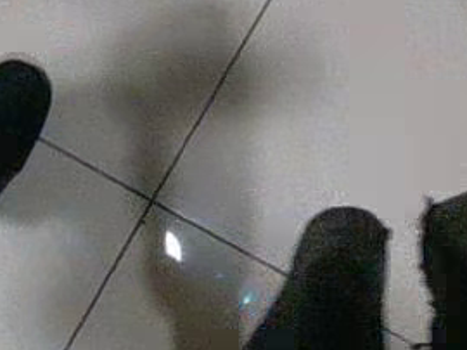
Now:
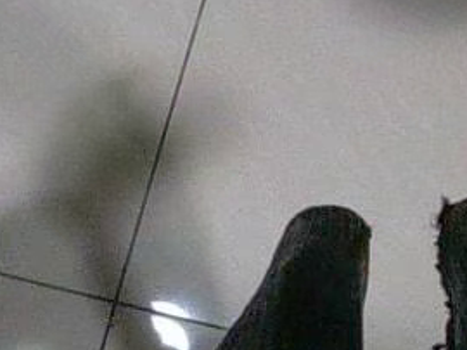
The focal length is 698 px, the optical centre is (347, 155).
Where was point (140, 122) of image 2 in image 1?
[222, 38]
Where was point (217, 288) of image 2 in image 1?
[253, 213]
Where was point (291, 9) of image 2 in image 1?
out of view
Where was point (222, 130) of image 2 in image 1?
[295, 62]
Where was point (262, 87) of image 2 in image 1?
[345, 30]
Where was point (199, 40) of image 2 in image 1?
out of view
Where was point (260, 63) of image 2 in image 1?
[349, 6]
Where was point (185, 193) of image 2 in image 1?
[245, 114]
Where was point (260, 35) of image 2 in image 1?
out of view
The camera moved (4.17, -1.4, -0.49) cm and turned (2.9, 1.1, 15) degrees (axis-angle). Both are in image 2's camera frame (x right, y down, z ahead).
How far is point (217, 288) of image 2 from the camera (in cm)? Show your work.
Match in image 1: (253, 213)
Lens distortion: small
Corrected for the turn = (253, 213) rotated by (-2.9, -1.1, -15) degrees = (262, 273)
Parallax in x = 262 - 217 = 45 px
Pixels from centre = 262 - 347 = -85 px
Depth = (focal length * move right - pixels from centre * move ahead) / parallax = (698 * 4.17 - (-85) * (-0.49)) / 45 = (2910.66 - 41.65) / 45 = 2869.01 / 45 = 63.8 cm
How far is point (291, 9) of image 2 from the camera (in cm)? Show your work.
Match in image 1: out of view, so can't triangulate
Estimated depth ~ 68.4 cm
